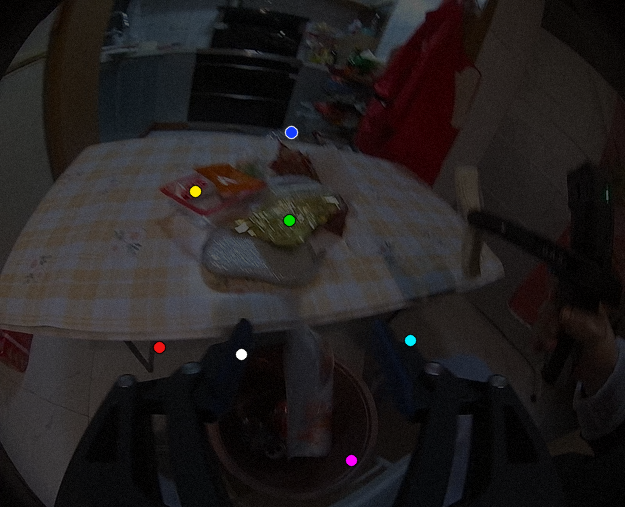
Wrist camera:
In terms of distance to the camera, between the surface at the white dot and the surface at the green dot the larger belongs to the surface at the green dot.
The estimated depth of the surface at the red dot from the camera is 61.6 centimetres.
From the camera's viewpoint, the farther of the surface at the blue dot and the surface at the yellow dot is the surface at the blue dot.
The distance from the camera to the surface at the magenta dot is 27.0 centimetres.
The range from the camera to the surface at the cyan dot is 90.8 centimetres.
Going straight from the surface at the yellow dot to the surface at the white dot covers 32.9 centimetres.
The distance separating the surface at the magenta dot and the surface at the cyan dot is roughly 73.0 centimetres.
